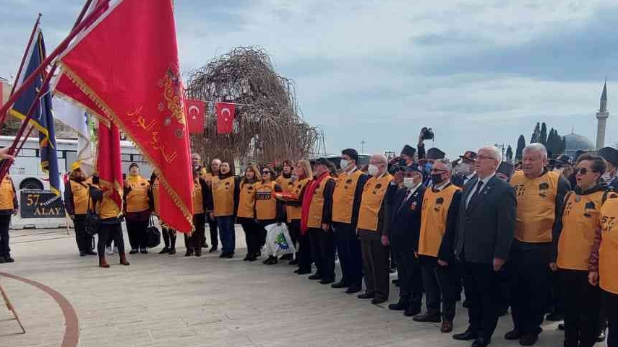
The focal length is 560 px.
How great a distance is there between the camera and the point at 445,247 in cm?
583

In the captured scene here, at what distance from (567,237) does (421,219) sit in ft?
6.39

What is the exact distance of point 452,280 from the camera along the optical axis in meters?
6.01

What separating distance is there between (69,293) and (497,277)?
5934mm

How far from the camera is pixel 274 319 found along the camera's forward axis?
6451 millimetres

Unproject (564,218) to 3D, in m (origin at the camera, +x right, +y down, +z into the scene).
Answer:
(2.30, 0.41, 4.93)

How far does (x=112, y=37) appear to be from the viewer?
17.8 ft

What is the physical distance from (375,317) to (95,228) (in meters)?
6.21

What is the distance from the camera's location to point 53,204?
18.6 meters

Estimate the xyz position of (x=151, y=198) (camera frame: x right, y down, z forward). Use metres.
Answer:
(-3.28, 0.56, 11.85)

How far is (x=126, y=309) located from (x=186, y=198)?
2.00 m

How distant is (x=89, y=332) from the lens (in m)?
6.00

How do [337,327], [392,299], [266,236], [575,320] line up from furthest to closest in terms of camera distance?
[266,236], [392,299], [337,327], [575,320]

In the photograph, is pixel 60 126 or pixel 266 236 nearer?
pixel 266 236

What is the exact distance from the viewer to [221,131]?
20.1 metres

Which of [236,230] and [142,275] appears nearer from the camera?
[142,275]

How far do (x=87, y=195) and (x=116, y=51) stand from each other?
7198 mm

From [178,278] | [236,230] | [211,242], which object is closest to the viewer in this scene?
[178,278]

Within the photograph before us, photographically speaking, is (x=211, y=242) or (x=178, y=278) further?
(x=211, y=242)

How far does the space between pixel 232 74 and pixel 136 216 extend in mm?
11417

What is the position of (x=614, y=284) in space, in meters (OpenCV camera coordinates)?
(2.31, 0.84, 4.07)

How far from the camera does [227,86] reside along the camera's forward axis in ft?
73.8

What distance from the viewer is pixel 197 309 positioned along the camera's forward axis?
690 centimetres
